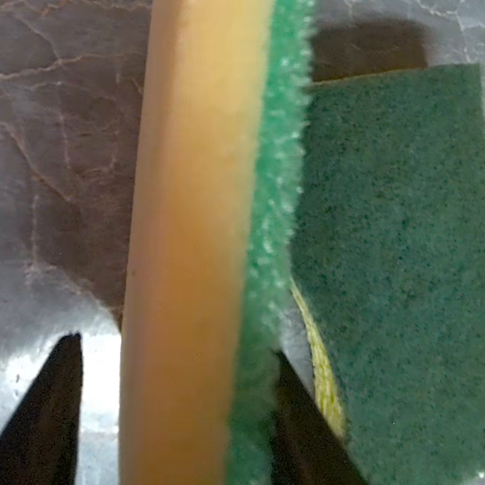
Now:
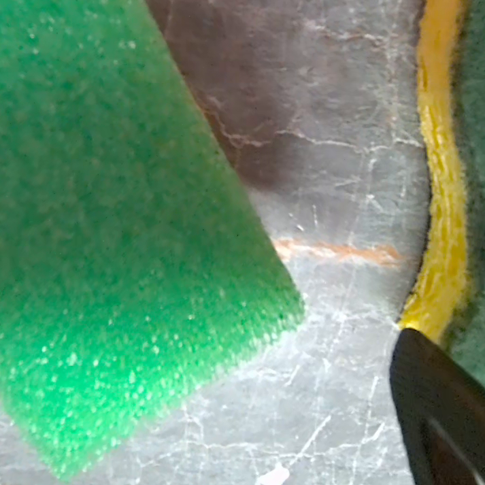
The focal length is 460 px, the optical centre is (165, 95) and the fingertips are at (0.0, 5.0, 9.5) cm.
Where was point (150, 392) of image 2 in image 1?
out of view
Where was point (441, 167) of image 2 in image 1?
[300, 302]
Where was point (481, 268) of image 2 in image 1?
[343, 395]
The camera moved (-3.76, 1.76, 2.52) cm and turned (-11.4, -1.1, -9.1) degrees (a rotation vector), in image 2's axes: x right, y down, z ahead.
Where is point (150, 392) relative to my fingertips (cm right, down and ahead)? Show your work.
In image 1: out of view, so can't triangulate
Estimated depth ≈ 10.0 cm
Right of the camera ≈ -0.3 cm
Down from the camera ≈ 6.1 cm
From the fingertips = (right, down, depth) - fingertips = (-0.3, 6.1, 10.0) - (0.0, 5.0, 9.5) = (-0.3, 1.1, 0.5) cm
Between the fingers? maybe
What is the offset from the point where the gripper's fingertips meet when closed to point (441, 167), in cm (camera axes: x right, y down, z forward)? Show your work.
In image 1: (300, 302)
Lens distortion: small
Without the rotation = (300, 302) rotated by (11.4, 1.1, 9.1) degrees = (275, 219)
Shift in x = 275 - 441 = -166 px
Pixels from centre = 275 - 165 = 110 px
Depth = (focal length × move right - pixels from centre × move ahead) / shift = (460 × (-3.76) - 110 × 2.52) / (-166) = (-1729.6 - 277.2) / (-166) = -2006.8 / (-166) = 12.1 cm
Right of the camera = (x - centre x) × depth / focal length = (441 - 165) × 12.1 / 460 = 7.3 cm
Down from the camera = (y - centre y) × depth / focal length = (167 - 95) × 12.1 / 460 = 1.9 cm
From the fingertips = (right, down, depth) - fingertips = (7.3, 1.9, 12.1) - (0.0, 5.0, 9.5) = (7.3, -3.1, 2.6) cm
Between the fingers? no
